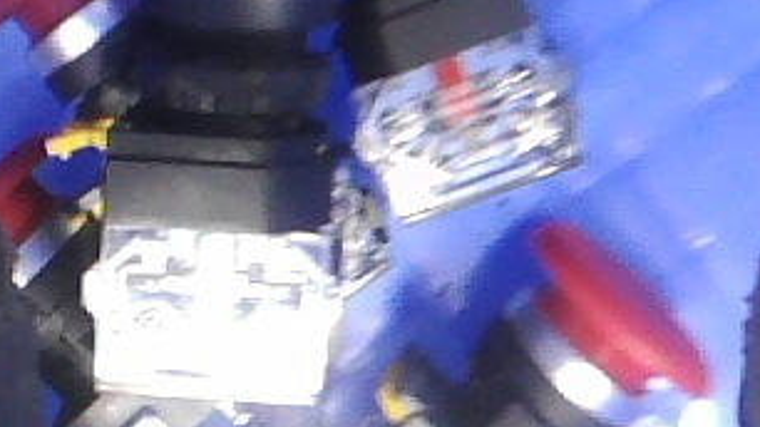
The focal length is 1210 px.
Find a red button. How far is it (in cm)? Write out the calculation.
Location: (609, 311)
Edges: (534, 248), (703, 393)
Apparent size = √((703 − 534)² + (393 − 248)²) = 223 px
Real size ≈ 3.5 cm
Depth = focal length × real size ÷ apparent size = 1210 × 3.5 ÷ 223 = 19.0 cm
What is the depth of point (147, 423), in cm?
19.9
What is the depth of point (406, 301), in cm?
22.7
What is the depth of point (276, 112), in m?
0.178
